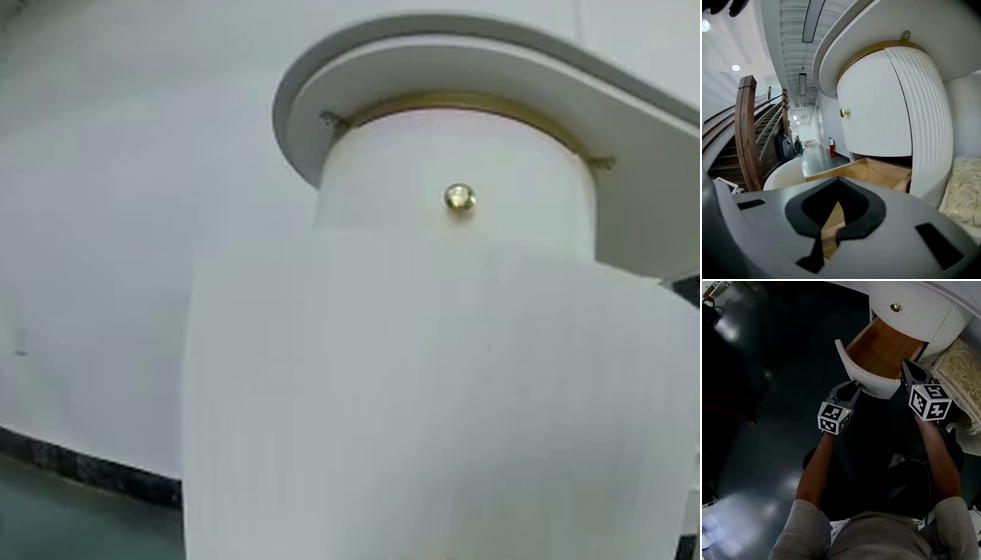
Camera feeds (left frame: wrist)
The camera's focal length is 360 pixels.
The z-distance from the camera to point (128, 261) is 1082 millimeters.
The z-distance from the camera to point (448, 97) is 374 millimeters.
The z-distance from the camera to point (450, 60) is 338 millimeters.
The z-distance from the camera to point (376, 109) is 420 millimeters.
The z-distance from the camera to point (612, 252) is 581 millimeters.
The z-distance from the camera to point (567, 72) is 304 millimeters.
